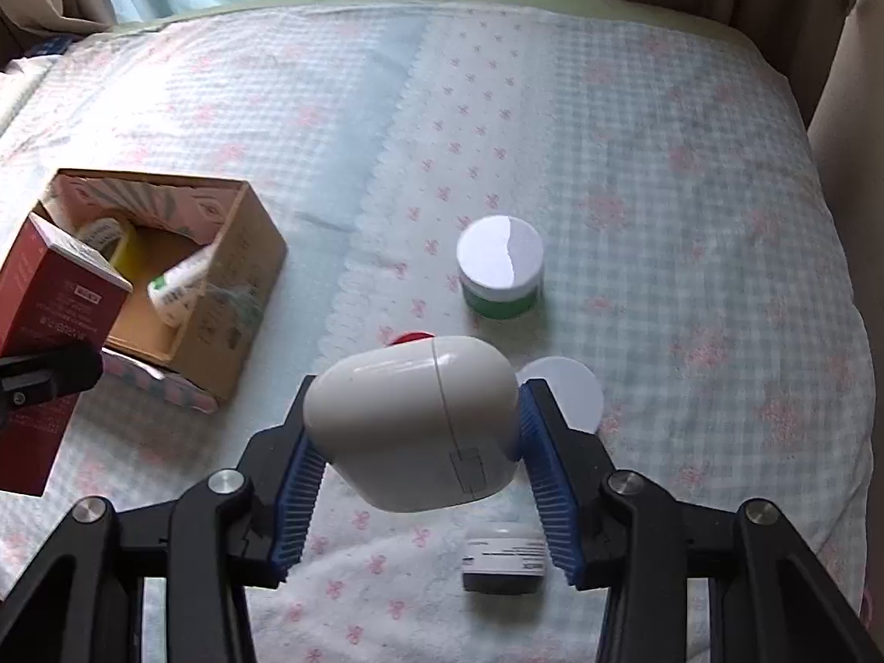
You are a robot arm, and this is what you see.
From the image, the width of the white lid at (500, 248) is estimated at 66 mm.
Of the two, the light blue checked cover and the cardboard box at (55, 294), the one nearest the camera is the cardboard box.
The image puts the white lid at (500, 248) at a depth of 365 mm.
